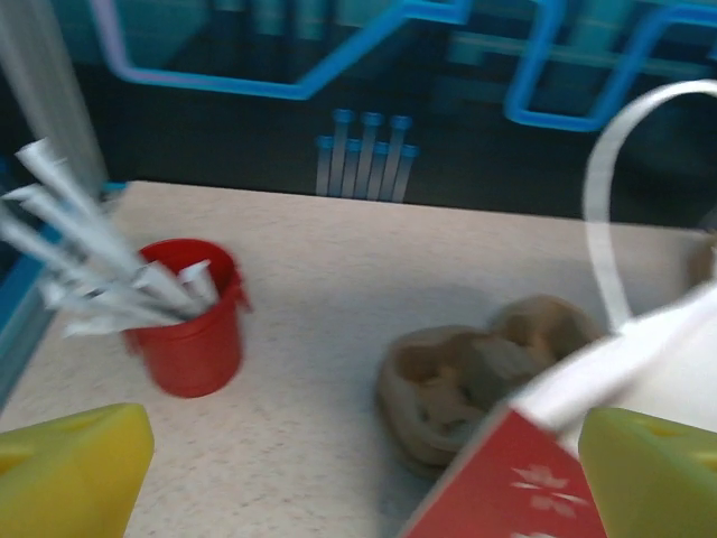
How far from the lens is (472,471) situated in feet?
0.604

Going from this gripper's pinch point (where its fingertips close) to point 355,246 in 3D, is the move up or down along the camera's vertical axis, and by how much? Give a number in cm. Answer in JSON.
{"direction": "up", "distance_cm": 6.3}

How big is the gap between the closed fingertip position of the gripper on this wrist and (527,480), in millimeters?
101

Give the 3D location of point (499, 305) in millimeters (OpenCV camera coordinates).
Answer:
(171, 45, 528)

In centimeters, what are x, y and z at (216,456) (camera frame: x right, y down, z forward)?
(-12.0, 16.0, 36.8)

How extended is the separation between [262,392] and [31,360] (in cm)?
21.9

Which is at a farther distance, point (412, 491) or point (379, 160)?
point (379, 160)

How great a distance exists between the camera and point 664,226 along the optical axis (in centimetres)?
68.6

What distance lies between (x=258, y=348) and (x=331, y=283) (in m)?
0.119

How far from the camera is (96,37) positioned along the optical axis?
1.553 feet

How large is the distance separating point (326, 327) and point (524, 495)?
0.325 metres

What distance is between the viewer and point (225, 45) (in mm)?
483

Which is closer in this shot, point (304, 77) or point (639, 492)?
point (639, 492)

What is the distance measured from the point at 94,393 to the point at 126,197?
11.29 inches

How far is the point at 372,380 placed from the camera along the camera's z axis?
0.437 metres

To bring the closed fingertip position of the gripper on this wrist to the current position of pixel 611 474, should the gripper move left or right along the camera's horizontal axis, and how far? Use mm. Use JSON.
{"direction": "right", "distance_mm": 47}

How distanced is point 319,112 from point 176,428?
1.272 ft

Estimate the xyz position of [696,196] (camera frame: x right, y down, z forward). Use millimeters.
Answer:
(506, -107, 645)

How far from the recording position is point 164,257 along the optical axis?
0.377 m

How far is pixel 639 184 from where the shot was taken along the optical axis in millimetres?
629

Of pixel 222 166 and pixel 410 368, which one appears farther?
pixel 222 166

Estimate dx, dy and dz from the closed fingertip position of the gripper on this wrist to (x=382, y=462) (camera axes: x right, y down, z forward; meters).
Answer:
(0.020, 0.137, 0.290)

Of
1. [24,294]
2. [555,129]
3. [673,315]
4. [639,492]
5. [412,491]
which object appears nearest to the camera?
[639,492]

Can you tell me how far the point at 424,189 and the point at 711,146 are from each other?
39.2 centimetres

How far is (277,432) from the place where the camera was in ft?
1.279

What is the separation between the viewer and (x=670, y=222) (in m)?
0.681

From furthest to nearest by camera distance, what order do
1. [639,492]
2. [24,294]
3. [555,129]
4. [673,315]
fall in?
[555,129] > [24,294] > [673,315] > [639,492]
